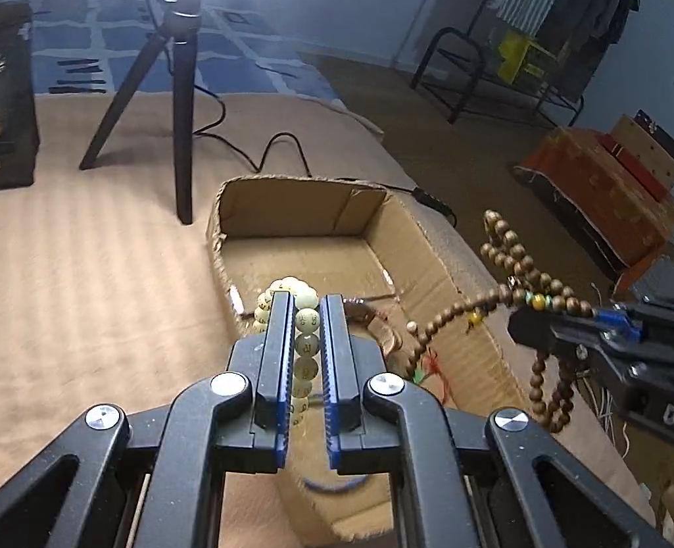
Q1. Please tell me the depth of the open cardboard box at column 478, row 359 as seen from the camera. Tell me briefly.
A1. Approximately 302 millimeters.

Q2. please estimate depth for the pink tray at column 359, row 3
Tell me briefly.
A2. I can't see the pink tray here.

